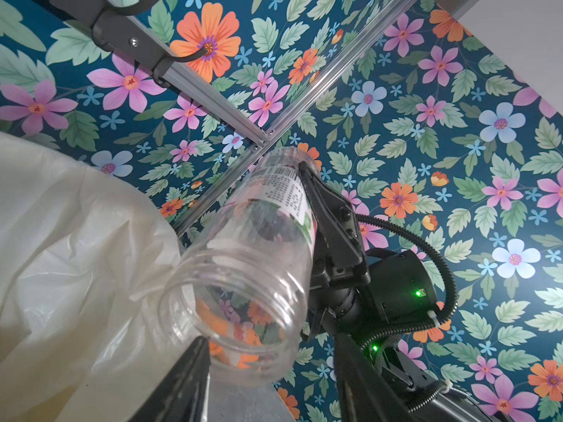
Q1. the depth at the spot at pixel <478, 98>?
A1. 56.2 centimetres.

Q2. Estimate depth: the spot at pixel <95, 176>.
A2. 21.1 centimetres.

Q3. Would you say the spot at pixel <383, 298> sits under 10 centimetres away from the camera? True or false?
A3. False.

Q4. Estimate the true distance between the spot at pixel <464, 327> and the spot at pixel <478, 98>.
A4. 52.1 centimetres.

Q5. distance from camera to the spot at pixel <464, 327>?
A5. 59.9 centimetres.

